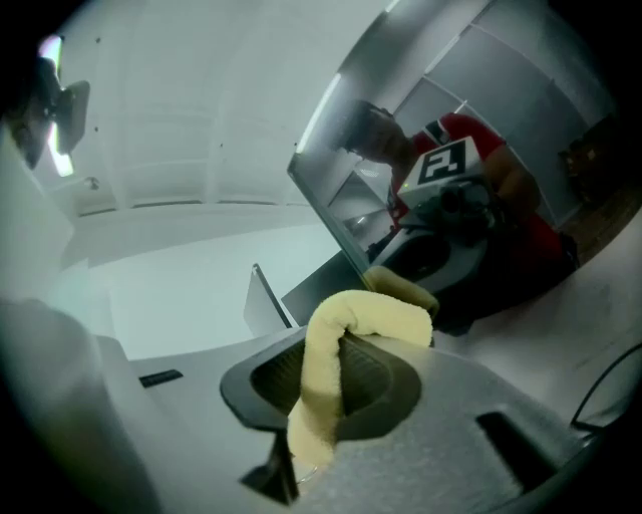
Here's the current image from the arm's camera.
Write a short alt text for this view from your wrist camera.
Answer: Wide-angle view of a fuzzy yellow gripper piece beside a glossy dark panel reflecting a person in red.
Farther one, pixel (253, 186) or pixel (253, 136)?
Answer: Pixel (253, 186)
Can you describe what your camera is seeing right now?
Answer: A gripper with a fuzzy pale yellow piece is in front of a dark, shiny panel that reflects a person in a red top holding a device with a black-and-white square marker, beneath a pale ceiling.
closer one? the spot at pixel (353, 320) / pixel (302, 265)
Answer: The spot at pixel (353, 320)
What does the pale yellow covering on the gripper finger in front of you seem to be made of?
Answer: Soft, fuzzy fabric
From the camera, how far is pixel (246, 187)?
Answer: 2.6 meters
